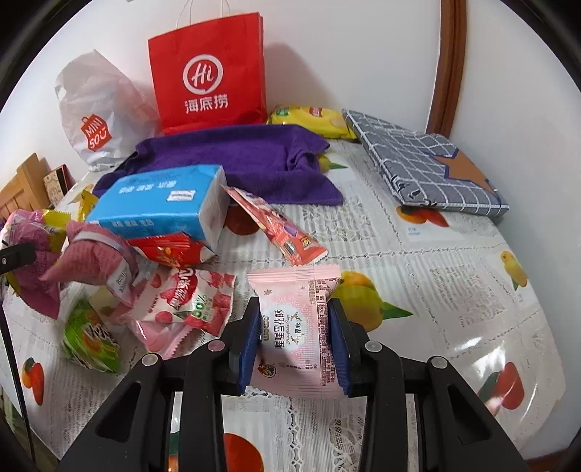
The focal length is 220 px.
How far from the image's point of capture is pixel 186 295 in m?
0.146

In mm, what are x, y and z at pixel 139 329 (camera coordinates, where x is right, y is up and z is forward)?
(-111, -59, 124)

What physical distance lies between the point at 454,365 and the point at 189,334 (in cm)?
21.2

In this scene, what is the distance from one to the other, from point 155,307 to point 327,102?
0.550 m

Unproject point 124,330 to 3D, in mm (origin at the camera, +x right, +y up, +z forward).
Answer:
(-146, -72, 141)

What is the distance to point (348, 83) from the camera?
1.409 feet

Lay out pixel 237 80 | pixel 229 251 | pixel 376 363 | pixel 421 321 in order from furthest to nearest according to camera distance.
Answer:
pixel 237 80
pixel 229 251
pixel 421 321
pixel 376 363

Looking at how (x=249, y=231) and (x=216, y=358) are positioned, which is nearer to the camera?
(x=216, y=358)

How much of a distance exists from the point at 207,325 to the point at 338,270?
0.317 ft

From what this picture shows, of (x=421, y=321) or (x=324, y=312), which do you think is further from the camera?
(x=421, y=321)

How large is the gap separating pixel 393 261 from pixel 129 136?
0.540 meters

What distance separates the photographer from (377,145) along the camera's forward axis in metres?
0.308

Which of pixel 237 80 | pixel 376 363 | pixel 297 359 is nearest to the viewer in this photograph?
pixel 376 363

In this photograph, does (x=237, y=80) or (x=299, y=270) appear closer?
(x=299, y=270)

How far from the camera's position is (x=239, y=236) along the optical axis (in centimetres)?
22.5

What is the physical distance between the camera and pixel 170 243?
0.147m

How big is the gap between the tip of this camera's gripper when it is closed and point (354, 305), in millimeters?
66

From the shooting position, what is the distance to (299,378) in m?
0.092

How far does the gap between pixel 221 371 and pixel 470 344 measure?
0.657 feet

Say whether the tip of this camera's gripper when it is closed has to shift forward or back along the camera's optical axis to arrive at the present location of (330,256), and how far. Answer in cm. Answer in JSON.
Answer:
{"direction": "forward", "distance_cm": 8.0}

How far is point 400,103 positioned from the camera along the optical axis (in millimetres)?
457

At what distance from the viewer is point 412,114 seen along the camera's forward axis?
1.562 feet

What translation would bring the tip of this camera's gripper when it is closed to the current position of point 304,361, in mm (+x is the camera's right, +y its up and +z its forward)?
(3, -16, -36)

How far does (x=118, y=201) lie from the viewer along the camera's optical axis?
0.576 feet

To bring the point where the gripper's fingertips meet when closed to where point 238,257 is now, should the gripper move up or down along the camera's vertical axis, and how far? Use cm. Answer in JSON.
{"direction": "up", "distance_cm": 2.6}

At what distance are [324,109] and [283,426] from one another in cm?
54.2

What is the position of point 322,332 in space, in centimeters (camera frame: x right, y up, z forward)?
(1.3, -3.9, 9.8)
